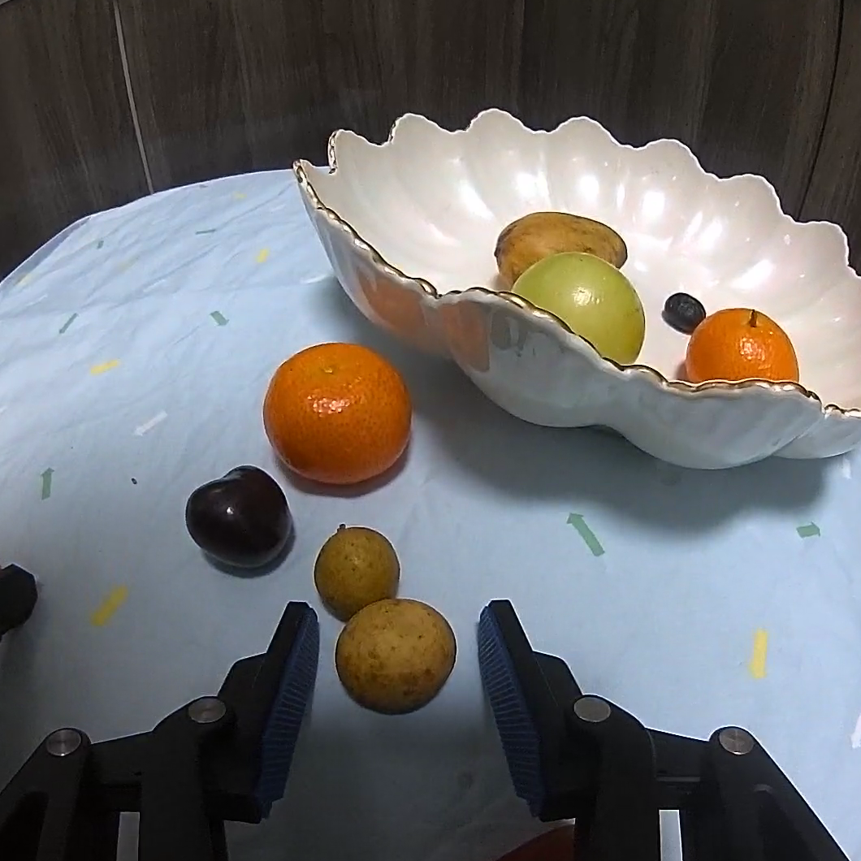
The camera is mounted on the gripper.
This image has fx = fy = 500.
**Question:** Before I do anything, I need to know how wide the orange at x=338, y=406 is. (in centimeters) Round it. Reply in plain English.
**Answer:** The real-world width of the orange at x=338, y=406 is close to 4 cm.

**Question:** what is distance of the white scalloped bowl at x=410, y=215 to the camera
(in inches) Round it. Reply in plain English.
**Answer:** The white scalloped bowl at x=410, y=215 sits 9 in from the camera.

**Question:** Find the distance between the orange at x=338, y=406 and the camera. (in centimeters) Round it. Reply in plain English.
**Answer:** The orange at x=338, y=406 appears at a camera distance of 14 cm.

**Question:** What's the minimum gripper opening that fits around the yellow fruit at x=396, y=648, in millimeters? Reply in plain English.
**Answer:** To fit around the yellow fruit at x=396, y=648, the fingers should spread 26 mm.

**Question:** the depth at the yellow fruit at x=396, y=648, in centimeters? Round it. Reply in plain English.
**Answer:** Measured from the camera, the yellow fruit at x=396, y=648 is 10 cm away.

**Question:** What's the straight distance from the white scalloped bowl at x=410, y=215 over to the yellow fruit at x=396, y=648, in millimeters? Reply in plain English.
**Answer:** The yellow fruit at x=396, y=648 lies at a distance from the white scalloped bowl at x=410, y=215 of about 219 mm.

